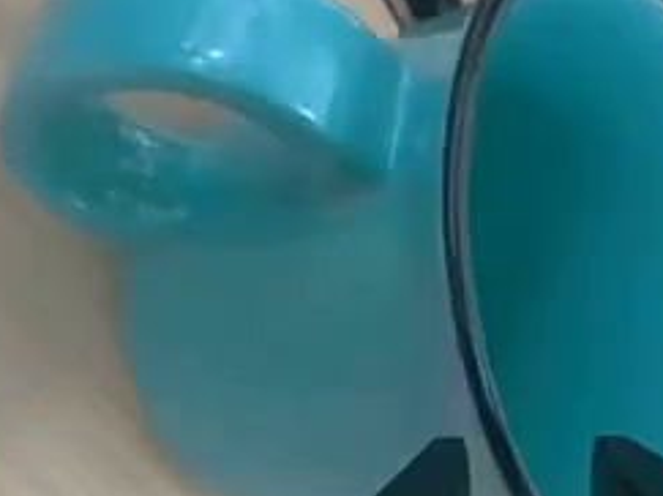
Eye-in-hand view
Estimate how far from the lens the surface at (426, 246) is. Reply in plain English.
Estimated at 129 millimetres.
The surface at (12, 440) is how far from the camera? Reply in plain English.
It's about 167 millimetres away.
Please tell me the depth of the surface at (143, 317) as seen from the camera. Reply in plain English.
The camera is 183 millimetres from the surface at (143, 317).
What is the depth value of the surface at (12, 246)? Reply in plain English.
Approximately 173 millimetres.
Where along the depth axis is the surface at (137, 344), counting from the camera? Reply in plain English.
I'd say 184 millimetres.
What is the distance between the surface at (137, 344) and the surface at (426, 246), measured point to point? Reply in plain English.
Estimated: 79 millimetres.
Could you work out the distance between the surface at (12, 246) and the surface at (143, 317)? Reply in plain English.
I'd say 28 millimetres.
please estimate depth for the surface at (609, 393)
Reply in plain English.
It's roughly 174 millimetres from the lens.
